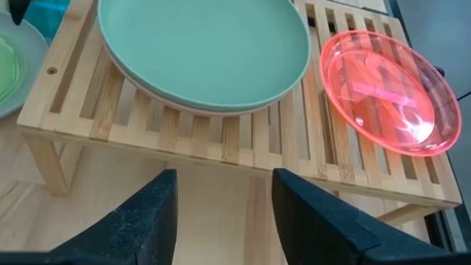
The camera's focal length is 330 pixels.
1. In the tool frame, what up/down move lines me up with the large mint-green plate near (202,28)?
3.1 cm up.
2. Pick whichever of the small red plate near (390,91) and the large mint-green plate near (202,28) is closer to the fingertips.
The large mint-green plate.
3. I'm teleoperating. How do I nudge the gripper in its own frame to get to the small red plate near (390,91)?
18.9 cm right, 3.3 cm down, 23.6 cm forward.
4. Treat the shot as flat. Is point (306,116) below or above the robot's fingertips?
Above.
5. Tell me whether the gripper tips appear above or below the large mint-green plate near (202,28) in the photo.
Below.
